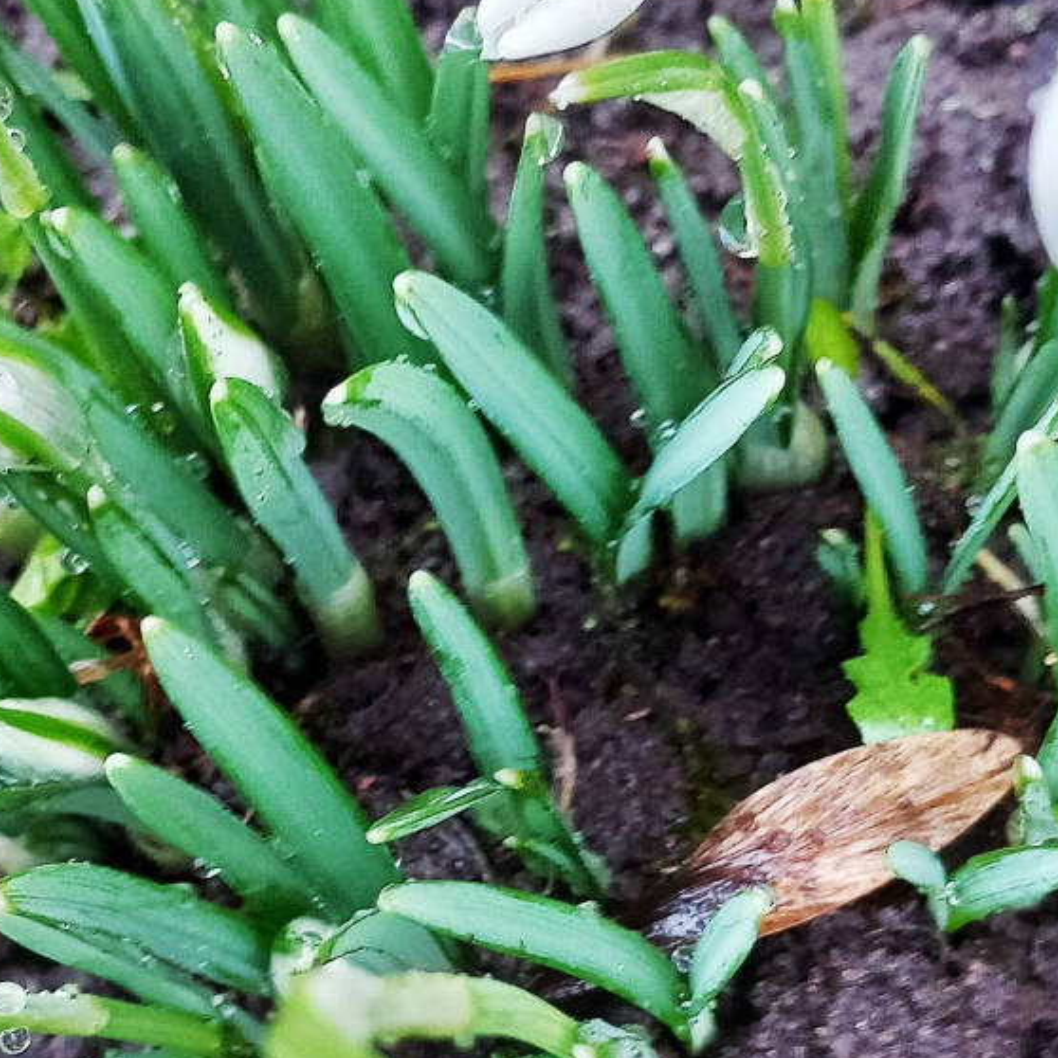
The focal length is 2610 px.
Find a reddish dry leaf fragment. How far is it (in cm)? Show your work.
Pixel: (842, 827)
Endpoints: (653, 924), (1013, 744)
Apparent span = sqrt((1013 - 653)**2 + (924 - 744)**2) = 402 px
Actual span ~ 3.0 cm
Depth = focal length * actual span / apparent span = 2610 * 3.0 / 402 = 19.5 cm
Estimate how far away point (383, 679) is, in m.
0.22
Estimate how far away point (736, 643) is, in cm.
21.5
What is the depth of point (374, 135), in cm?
19.4
